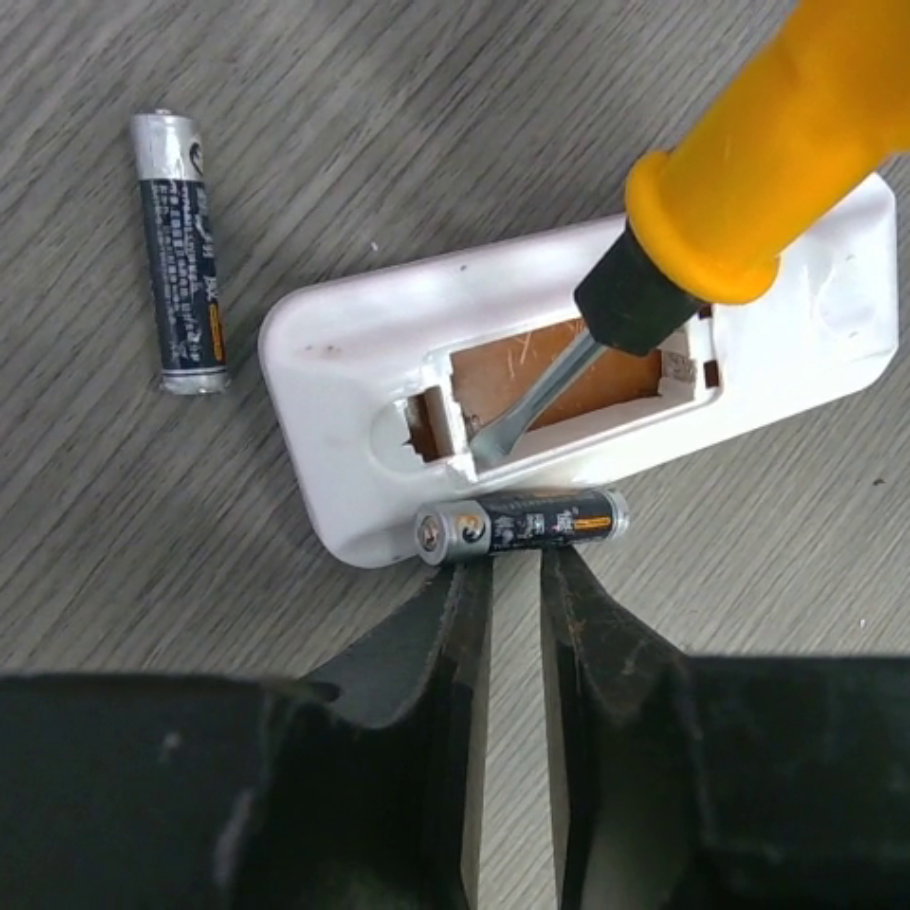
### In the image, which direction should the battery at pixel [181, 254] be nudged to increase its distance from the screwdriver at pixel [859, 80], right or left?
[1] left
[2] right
1

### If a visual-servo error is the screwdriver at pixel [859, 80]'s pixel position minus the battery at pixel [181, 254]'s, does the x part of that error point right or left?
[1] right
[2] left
1

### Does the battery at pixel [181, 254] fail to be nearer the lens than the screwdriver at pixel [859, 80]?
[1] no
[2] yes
2

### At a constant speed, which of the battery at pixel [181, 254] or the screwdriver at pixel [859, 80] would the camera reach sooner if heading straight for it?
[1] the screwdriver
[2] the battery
1

